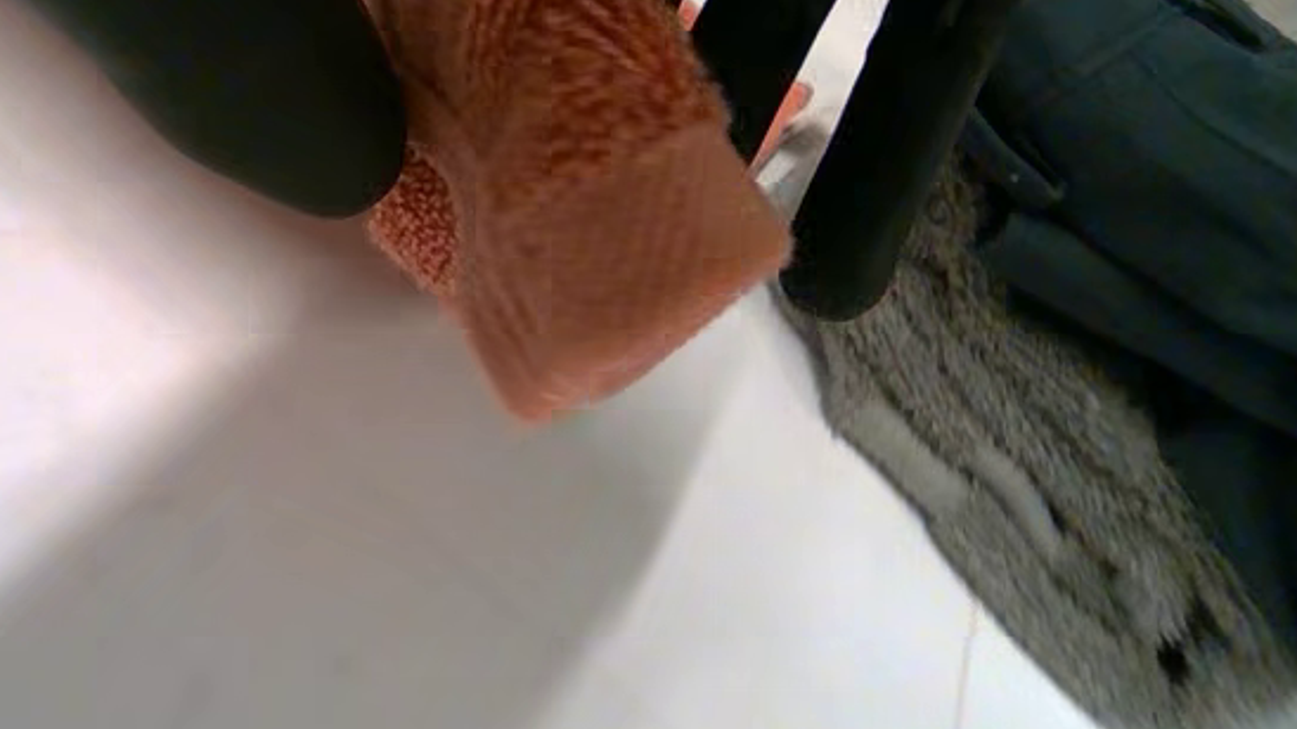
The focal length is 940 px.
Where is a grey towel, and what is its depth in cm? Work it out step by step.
Location: (1028, 488)
Edge pixels: (947, 559), (1146, 414)
Span in the image = sqrt((1146 - 947)**2 + (559 - 414)**2) = 246 px
Real span ~ 6.1 cm
Depth = focal length * real span / span in the image = 940 * 6.1 / 246 = 23.3 cm
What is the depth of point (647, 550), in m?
0.204
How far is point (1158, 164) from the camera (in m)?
0.187
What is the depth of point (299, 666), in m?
0.156
